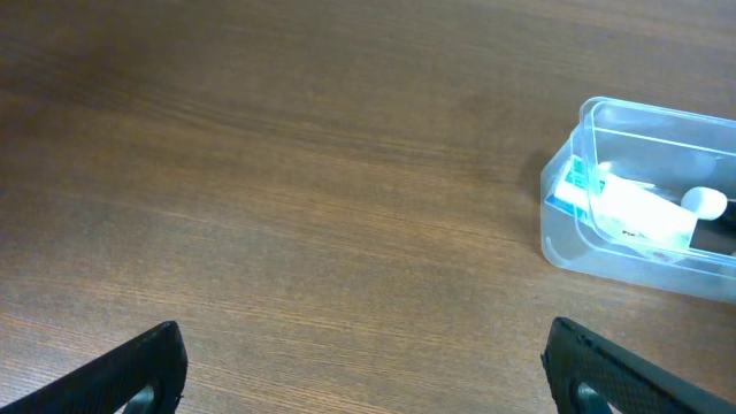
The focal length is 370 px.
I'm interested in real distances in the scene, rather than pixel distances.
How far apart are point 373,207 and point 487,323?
0.147m

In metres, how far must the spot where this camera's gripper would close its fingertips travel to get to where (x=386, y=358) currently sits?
0.232

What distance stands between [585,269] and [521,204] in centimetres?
8.4

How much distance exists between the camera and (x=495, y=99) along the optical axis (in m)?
0.434

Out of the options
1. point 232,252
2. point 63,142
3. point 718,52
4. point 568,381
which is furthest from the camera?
point 718,52

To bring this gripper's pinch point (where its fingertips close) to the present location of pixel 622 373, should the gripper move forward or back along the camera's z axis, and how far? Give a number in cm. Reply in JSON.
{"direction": "back", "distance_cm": 2.8}

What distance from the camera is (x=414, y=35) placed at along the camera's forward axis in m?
0.468

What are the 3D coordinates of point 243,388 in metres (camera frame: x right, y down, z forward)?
(-0.099, 0.141, 0.291)

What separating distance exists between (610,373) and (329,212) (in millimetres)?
300

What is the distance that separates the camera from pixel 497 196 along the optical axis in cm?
38.0

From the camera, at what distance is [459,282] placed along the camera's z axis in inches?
13.38

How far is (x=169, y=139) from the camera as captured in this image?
1.237ft

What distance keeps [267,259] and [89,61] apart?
12.37 inches

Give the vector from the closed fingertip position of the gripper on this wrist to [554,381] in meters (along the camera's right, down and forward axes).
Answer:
(0.047, 0.009, -0.004)

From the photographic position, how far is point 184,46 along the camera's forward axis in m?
0.431

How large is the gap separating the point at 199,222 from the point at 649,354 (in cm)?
42.1

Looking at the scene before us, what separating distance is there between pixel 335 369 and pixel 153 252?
0.621 feet

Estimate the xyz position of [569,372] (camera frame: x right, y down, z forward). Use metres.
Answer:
(0.046, 0.037, 0.085)

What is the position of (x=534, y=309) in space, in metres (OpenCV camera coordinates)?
(0.148, 0.092, 0.335)

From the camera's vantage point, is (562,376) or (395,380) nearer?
(562,376)

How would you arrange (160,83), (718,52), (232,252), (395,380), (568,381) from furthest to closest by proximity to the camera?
(718,52)
(160,83)
(232,252)
(395,380)
(568,381)

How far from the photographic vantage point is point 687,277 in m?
0.305

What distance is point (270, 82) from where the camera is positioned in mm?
418

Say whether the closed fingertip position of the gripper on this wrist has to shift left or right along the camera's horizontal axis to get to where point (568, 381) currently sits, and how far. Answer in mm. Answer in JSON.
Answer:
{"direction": "right", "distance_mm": 47}

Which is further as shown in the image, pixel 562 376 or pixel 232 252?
pixel 232 252

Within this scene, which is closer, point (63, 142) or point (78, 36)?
point (63, 142)

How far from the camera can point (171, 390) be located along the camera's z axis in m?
0.089
